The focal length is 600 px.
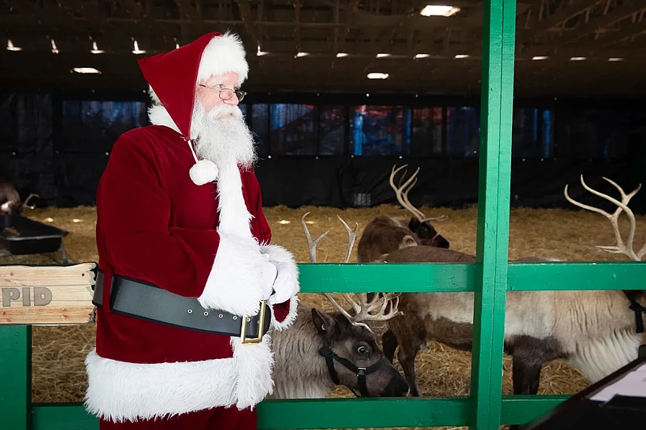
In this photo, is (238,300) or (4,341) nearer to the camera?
(238,300)

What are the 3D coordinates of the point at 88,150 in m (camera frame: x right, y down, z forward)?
(-4.85, -1.33, 12.36)

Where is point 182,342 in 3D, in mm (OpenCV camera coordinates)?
(-389, 354, 1661)

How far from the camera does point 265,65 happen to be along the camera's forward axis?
30.1 feet

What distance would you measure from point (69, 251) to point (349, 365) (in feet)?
18.0

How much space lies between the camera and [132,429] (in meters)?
1.67

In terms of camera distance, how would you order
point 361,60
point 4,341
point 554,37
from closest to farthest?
point 4,341
point 554,37
point 361,60

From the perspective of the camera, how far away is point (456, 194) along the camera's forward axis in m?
12.6

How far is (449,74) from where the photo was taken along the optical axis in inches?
392

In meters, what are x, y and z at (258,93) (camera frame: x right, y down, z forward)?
(-1.35, -2.56, 12.57)

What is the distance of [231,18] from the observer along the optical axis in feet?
20.6

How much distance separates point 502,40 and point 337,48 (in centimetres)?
579

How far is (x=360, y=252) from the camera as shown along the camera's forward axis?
607cm

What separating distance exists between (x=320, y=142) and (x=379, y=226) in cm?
694

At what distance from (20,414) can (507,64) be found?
2041mm

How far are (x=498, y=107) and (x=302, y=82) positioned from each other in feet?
31.0

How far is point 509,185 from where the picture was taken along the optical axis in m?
2.10

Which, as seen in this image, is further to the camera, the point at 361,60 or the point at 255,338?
the point at 361,60

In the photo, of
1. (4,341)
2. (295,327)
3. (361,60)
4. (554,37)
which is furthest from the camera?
(361,60)

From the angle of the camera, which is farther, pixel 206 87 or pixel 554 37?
pixel 554 37

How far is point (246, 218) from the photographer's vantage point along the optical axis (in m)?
1.75

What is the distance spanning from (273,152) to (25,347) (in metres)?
10.8

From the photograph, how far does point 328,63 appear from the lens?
8891mm
